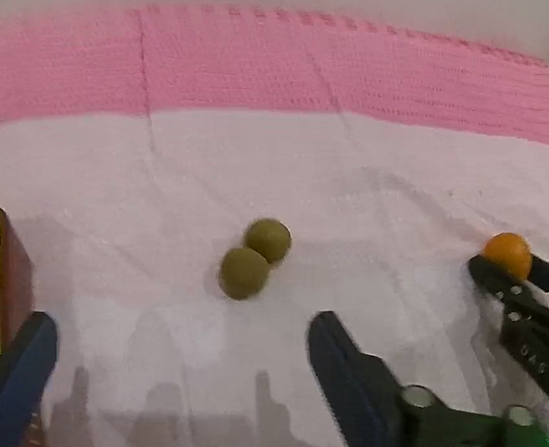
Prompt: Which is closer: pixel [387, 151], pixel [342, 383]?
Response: I'd say pixel [342, 383].

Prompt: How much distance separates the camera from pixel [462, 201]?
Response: About 289 millimetres.

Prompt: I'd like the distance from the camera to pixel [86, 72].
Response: Close to 267 millimetres.

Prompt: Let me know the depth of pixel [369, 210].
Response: I'd estimate 257 millimetres.

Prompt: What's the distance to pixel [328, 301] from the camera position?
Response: Its depth is about 219 millimetres.

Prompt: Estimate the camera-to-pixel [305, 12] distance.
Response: Looks like 377 millimetres.

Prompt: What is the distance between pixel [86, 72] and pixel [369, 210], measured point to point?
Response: About 232 millimetres apart.

